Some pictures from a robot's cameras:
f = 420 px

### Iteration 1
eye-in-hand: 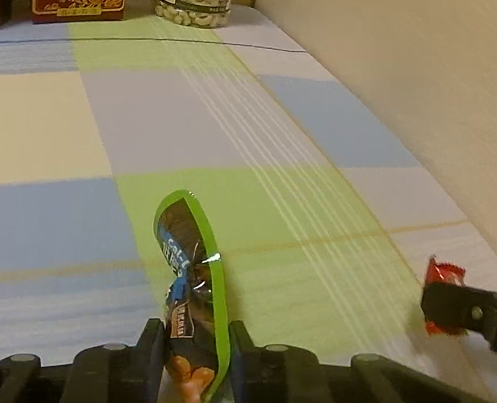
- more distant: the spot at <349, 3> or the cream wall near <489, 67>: the spot at <349, 3>
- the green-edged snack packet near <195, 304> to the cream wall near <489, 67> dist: 33 cm

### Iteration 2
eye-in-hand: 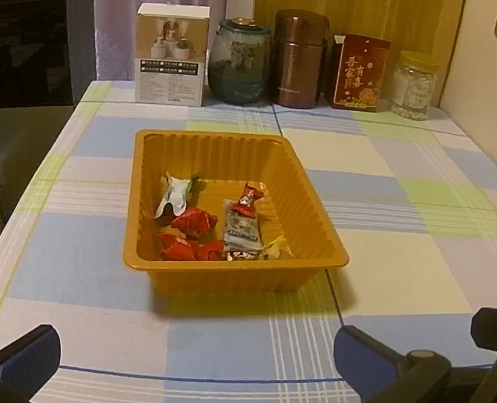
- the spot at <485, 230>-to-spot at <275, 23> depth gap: 22 cm
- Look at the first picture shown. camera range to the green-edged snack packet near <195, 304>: 14 cm
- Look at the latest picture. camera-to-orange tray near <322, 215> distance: 46 cm
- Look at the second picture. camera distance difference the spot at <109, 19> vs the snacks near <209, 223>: 105 cm
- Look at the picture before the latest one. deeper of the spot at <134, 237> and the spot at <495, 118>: the spot at <495, 118>
